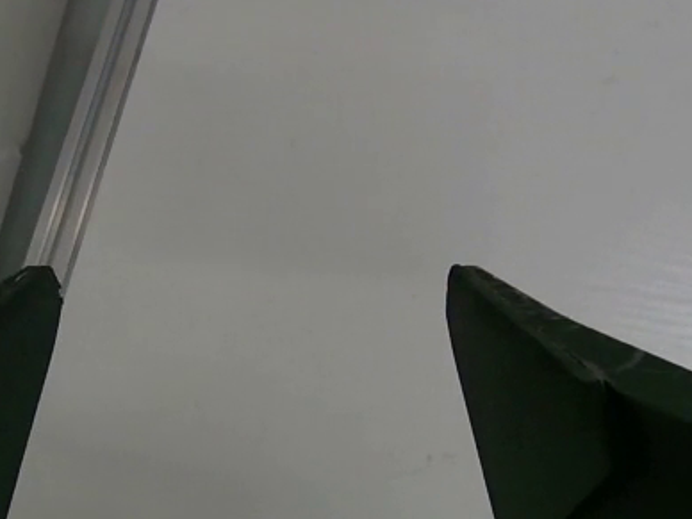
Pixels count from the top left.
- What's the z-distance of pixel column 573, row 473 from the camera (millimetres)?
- The camera is 91 mm from pixel column 573, row 473.
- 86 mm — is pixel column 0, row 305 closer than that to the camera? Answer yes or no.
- no
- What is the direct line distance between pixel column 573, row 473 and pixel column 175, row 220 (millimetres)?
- Looks like 298 mm.
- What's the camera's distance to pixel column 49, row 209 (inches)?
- It's 14.8 in away.
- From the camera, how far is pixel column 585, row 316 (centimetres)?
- 32.0 cm.
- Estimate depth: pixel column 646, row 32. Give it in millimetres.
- Around 343 mm.
